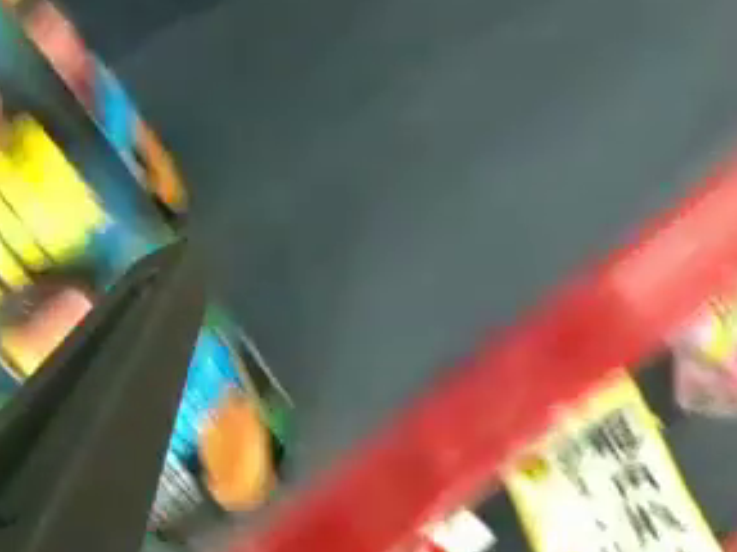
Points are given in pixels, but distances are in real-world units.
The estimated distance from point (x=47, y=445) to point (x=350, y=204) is 240 mm.
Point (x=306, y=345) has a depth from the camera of 287 mm.
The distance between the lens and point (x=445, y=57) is 371 mm.
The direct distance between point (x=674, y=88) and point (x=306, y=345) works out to 167 mm.
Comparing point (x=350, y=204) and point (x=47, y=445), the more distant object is point (x=350, y=204).
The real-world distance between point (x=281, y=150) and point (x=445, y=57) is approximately 82 mm.
